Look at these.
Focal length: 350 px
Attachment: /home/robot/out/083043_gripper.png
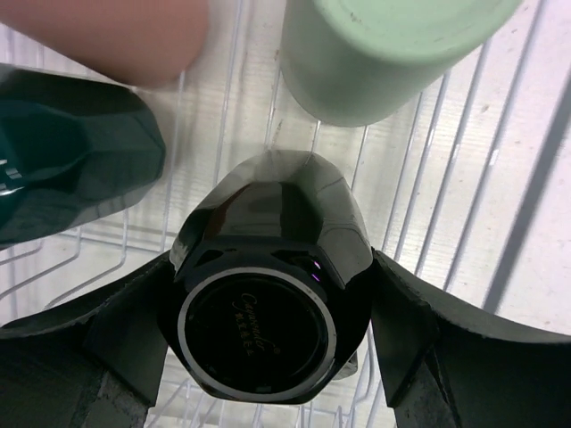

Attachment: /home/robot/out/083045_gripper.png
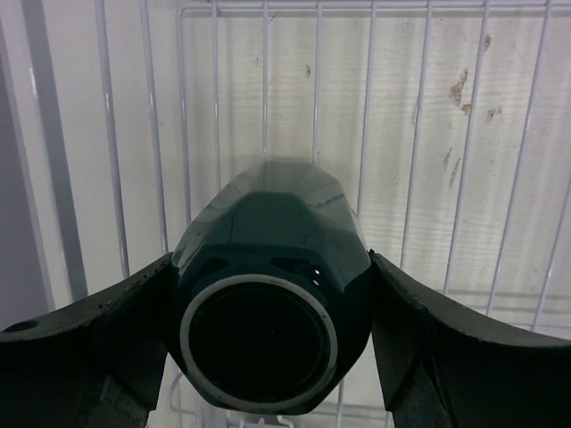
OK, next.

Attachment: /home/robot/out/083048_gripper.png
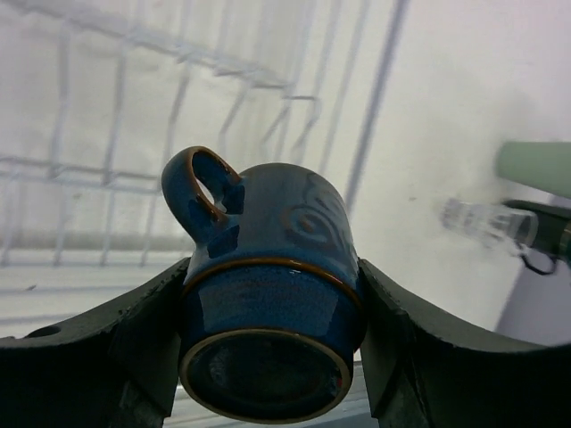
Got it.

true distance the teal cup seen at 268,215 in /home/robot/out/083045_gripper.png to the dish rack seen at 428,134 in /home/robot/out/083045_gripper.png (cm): 15.1
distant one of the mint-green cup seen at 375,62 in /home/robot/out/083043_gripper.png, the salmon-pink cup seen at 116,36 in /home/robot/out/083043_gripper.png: salmon-pink cup
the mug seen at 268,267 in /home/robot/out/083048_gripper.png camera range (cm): 10.3
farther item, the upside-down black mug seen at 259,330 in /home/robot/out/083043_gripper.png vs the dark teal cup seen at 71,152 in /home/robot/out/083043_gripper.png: dark teal cup
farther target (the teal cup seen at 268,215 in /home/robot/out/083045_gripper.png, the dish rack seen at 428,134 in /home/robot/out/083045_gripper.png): dish rack
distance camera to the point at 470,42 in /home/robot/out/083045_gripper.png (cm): 20.5
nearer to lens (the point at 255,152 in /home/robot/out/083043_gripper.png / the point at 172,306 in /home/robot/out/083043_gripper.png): point at 172,306 in /home/robot/out/083043_gripper.png
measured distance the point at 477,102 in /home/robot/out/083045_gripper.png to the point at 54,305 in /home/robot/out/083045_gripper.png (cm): 35.3
